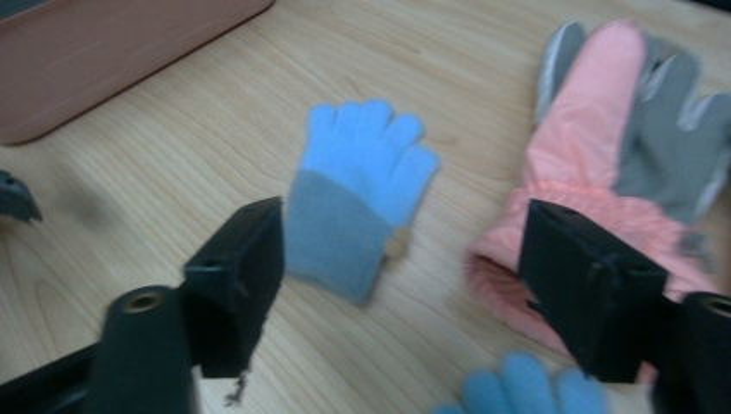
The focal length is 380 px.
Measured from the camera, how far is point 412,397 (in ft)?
0.537

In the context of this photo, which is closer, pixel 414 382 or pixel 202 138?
pixel 414 382

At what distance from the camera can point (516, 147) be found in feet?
0.775

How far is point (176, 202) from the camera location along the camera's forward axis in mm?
225

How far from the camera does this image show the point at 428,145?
240mm

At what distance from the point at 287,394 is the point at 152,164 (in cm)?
16.9

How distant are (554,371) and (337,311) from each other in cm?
10.2

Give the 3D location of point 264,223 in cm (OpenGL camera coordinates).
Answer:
(-2.2, -0.4, -8.3)

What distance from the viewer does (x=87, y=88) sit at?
0.853 feet

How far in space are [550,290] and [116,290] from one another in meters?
0.208

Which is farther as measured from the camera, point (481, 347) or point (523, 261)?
point (481, 347)

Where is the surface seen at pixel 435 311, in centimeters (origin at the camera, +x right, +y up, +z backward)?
(3.5, -5.1, -18.4)

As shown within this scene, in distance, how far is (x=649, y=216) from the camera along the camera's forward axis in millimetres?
164

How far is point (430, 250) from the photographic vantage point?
20.1cm

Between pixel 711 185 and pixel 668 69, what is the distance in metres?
0.089

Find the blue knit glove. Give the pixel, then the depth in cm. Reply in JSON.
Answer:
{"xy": [359, 195], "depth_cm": 20.7}

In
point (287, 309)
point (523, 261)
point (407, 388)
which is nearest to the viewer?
point (523, 261)

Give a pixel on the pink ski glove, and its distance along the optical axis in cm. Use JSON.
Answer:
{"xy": [595, 163], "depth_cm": 17.8}

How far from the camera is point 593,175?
176 millimetres
